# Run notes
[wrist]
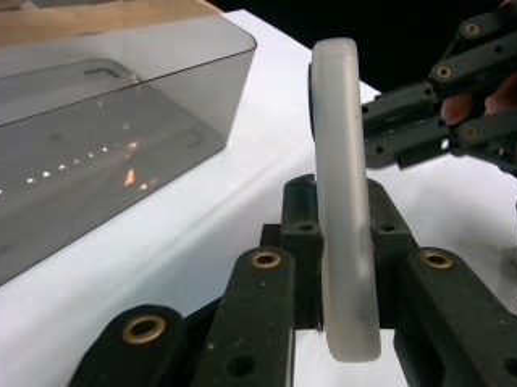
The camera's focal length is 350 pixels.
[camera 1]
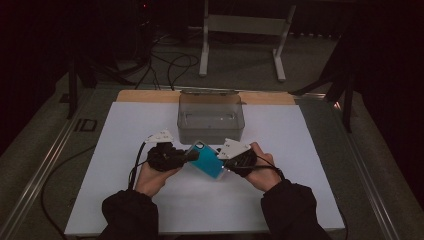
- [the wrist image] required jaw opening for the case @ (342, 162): 1.1 cm.
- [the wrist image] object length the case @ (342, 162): 7.8 cm.
